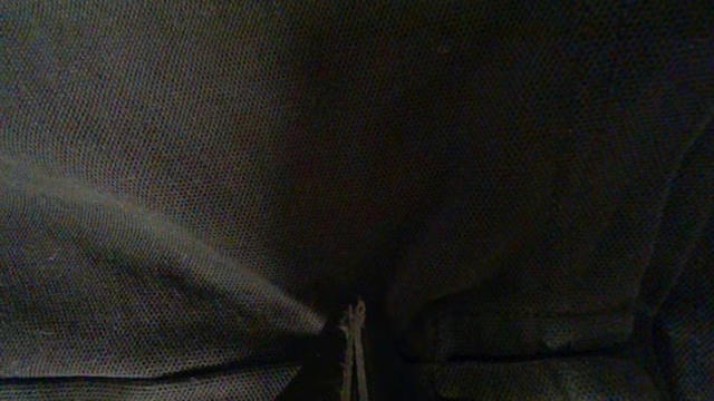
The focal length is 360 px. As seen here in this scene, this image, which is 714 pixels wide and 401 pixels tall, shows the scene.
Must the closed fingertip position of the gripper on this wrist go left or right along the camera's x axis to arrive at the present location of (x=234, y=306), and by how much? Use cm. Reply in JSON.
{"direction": "left", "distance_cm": 3.3}

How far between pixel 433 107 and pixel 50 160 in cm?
9.9

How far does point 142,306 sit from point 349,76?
0.283 feet

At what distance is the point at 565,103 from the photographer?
7.8cm

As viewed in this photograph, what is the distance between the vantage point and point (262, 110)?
0.085 meters

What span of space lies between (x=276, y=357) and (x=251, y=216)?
42mm

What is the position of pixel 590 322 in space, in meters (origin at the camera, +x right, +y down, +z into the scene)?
(0.062, 0.033, 0.094)

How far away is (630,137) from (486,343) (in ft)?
0.203

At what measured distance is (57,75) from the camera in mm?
87

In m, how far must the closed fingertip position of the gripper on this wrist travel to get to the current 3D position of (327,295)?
0.011

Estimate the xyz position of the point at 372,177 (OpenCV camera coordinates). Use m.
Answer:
(0.004, -0.005, 0.089)

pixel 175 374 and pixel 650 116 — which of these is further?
pixel 175 374

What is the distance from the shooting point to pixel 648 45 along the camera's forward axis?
7.3cm

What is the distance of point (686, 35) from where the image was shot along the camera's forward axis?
7.2 cm

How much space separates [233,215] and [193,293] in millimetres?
27

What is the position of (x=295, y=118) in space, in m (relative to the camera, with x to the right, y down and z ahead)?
(-0.014, -0.019, 0.085)

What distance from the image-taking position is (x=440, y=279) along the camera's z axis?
0.093 meters

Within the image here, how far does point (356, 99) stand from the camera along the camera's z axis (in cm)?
8.3

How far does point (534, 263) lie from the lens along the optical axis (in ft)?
0.297

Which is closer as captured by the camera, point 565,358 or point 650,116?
point 650,116

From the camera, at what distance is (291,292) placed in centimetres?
9.8

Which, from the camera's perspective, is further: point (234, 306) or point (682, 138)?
point (234, 306)

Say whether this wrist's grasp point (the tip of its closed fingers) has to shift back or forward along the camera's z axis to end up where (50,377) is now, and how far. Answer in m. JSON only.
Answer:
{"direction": "forward", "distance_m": 0.020}

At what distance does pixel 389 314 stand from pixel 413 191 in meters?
0.034

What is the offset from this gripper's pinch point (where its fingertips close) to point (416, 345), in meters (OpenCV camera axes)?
(0.017, 0.006, 0.004)
